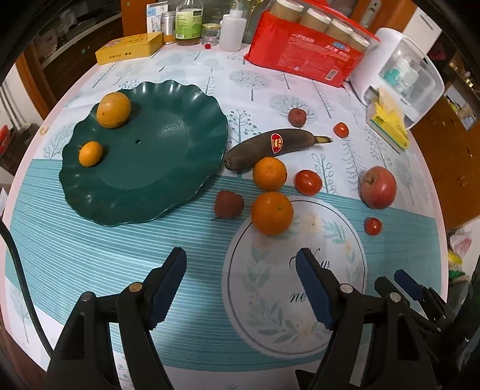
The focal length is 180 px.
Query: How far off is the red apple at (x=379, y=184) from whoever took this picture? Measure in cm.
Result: About 21 cm.
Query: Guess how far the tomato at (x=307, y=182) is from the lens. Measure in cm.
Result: About 21 cm.
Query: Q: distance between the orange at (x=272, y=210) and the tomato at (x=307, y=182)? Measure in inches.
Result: About 3 in.
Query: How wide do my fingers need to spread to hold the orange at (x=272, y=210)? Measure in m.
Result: About 0.04 m.
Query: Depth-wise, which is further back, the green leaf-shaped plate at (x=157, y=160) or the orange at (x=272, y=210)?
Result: The green leaf-shaped plate.
